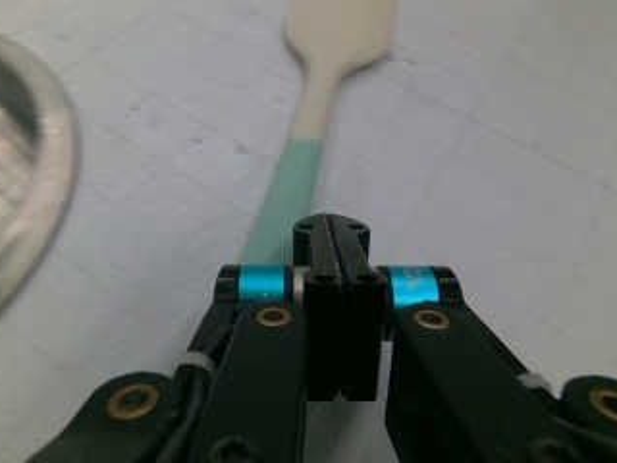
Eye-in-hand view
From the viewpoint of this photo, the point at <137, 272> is 10.9 cm away.
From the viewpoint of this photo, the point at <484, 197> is 13.6 cm away.
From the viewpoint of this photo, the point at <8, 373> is 9.3 cm away.
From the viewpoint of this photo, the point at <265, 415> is 4.8 cm away.
